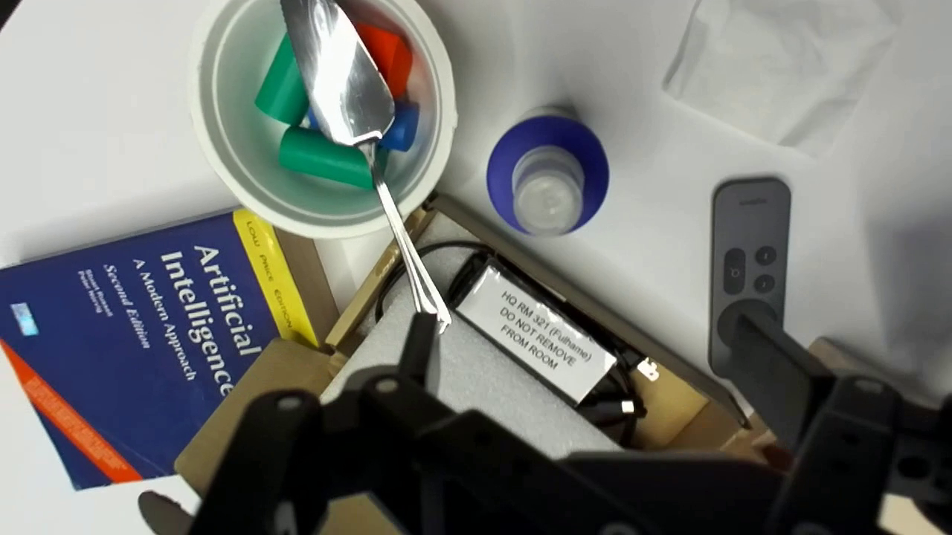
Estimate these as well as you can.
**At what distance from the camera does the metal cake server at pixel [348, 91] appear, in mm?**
Approximately 303 millimetres.

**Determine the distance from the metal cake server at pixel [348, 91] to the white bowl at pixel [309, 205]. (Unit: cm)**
I'd say 7.4 centimetres.

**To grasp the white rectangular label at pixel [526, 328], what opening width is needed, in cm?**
Just about 4.0 centimetres.

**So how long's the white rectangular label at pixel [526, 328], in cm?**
I'd say 10.3 centimetres.

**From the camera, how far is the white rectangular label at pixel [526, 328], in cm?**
That's 35.5 centimetres.

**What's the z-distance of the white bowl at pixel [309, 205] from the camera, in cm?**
I'd estimate 33.4 centimetres.

